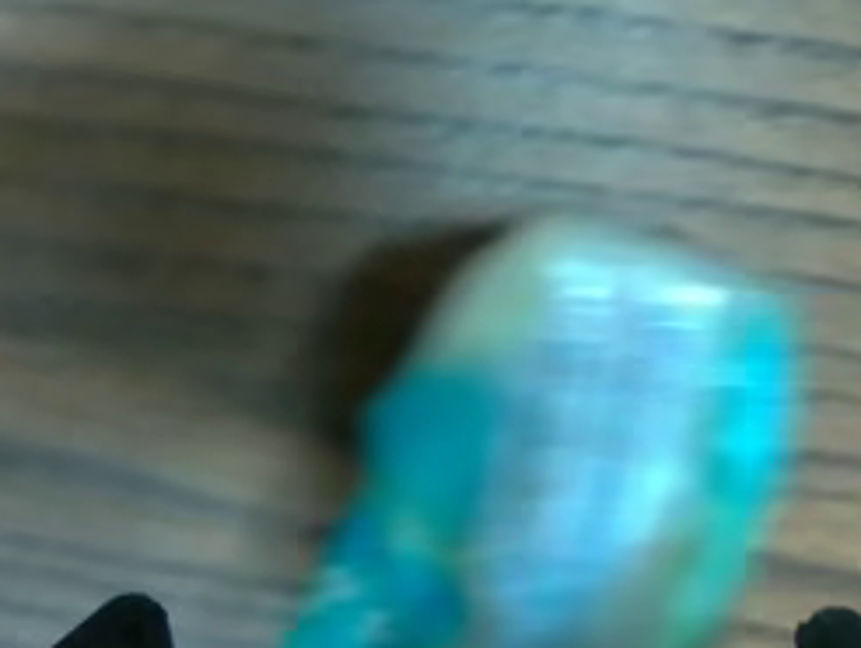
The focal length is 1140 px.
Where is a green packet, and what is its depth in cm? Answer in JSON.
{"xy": [579, 422], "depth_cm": 12.7}
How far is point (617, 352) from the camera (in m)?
0.129
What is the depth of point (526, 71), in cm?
13.9
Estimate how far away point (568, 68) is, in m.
0.140
